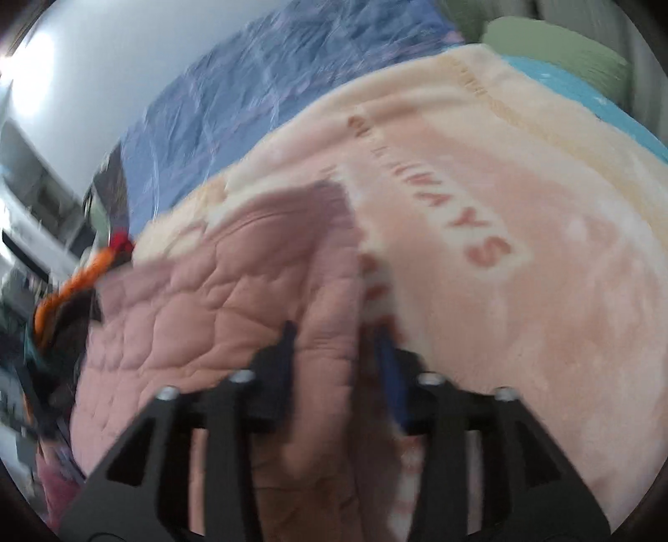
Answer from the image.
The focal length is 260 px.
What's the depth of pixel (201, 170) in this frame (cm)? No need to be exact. 82
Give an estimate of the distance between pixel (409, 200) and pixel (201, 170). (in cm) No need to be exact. 88
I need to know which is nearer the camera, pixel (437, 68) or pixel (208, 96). pixel (437, 68)
